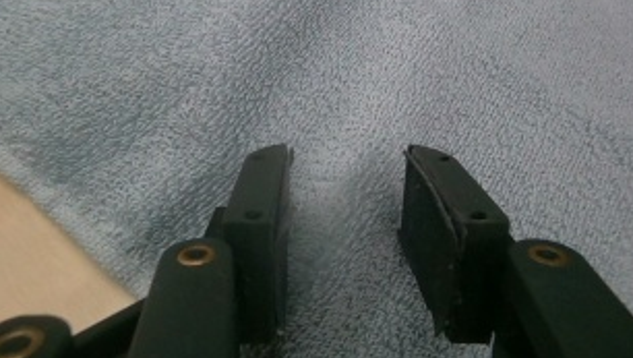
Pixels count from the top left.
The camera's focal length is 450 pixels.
**Is the spot at (470, 199) or the cloth @ (383, 40) the nearer one?**
the spot at (470, 199)

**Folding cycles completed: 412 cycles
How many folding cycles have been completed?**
412 cycles

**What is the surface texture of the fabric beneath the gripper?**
The fabric has a looped, fluffy terry texture.

**Are the camera and the spot at (36, 255) more than 50 millimetres apart? Yes or no?**
yes

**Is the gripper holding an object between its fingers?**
No, there is no object held between the gripper's fingers.

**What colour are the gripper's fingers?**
The gripper's fingers are black.

**The cloth @ (383, 40) is how far from the spot at (613, 338)? Roughly is fine.**
129 millimetres

